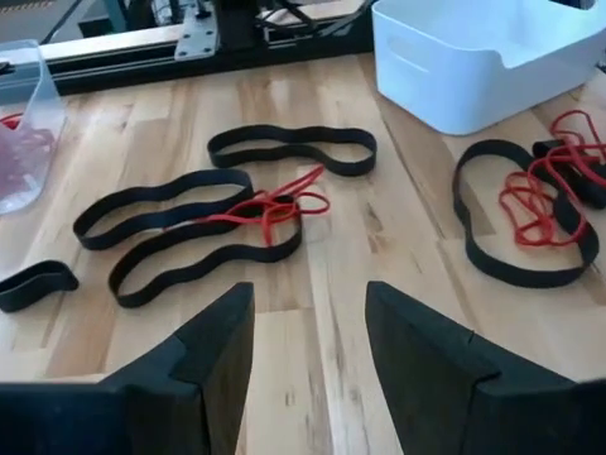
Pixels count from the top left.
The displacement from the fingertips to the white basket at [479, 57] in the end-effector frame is 13.7 cm to the right, 7.3 cm up and 22.7 cm forward.
